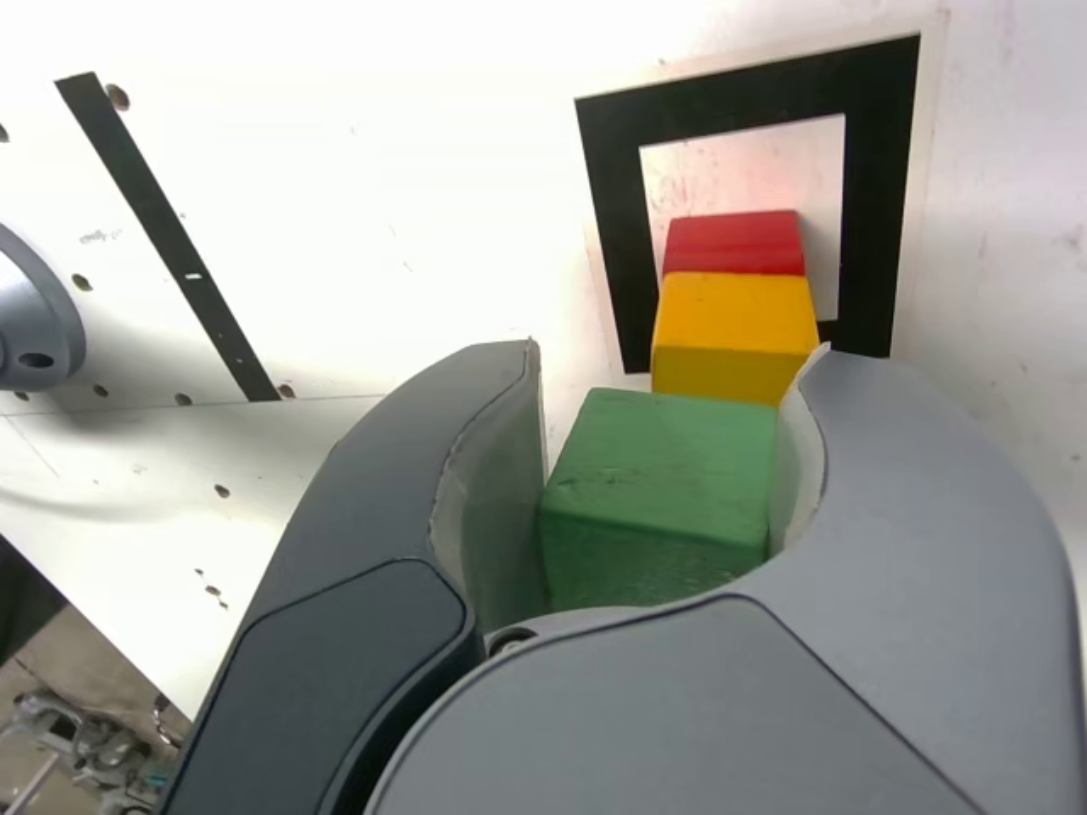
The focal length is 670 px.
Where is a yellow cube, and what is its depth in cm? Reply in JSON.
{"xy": [734, 335], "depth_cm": 16.4}
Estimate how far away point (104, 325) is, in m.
0.317
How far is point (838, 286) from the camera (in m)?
0.227
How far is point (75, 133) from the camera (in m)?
0.255
